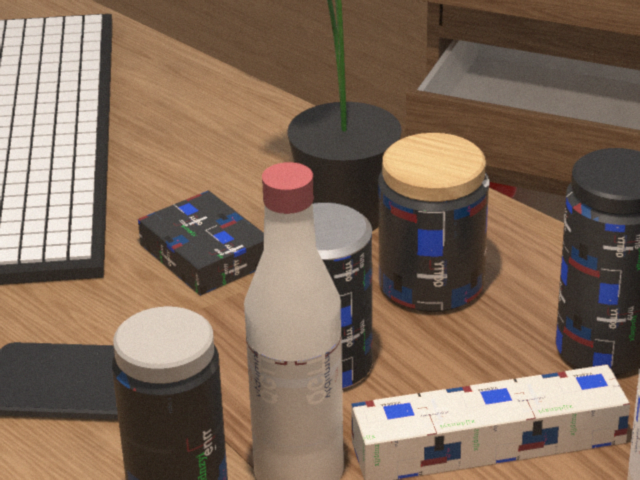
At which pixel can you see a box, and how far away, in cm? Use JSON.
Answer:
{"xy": [202, 242], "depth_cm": 129.0}

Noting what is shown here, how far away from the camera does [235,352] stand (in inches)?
47.90

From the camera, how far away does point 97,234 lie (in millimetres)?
1325

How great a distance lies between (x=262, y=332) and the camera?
101.9 cm

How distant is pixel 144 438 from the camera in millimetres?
1010

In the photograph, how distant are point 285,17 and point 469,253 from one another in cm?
189.5

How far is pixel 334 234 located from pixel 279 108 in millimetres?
407

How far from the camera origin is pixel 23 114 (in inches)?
58.25

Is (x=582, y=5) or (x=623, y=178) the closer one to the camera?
(x=623, y=178)

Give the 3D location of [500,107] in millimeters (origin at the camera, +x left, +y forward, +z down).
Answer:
(-231, 2130, -170)

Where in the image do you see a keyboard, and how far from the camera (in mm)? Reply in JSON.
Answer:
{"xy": [54, 147], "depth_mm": 1437}

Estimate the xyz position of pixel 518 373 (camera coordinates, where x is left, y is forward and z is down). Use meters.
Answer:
(-0.142, 1.190, 0.096)

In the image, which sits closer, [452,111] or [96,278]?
[96,278]

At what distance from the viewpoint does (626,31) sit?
6.588ft

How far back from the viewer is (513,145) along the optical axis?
2148 mm

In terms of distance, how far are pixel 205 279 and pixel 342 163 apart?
13.8 centimetres

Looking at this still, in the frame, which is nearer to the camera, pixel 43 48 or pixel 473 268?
pixel 473 268

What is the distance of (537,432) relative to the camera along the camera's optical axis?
1103 millimetres

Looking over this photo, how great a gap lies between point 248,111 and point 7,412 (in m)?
0.45
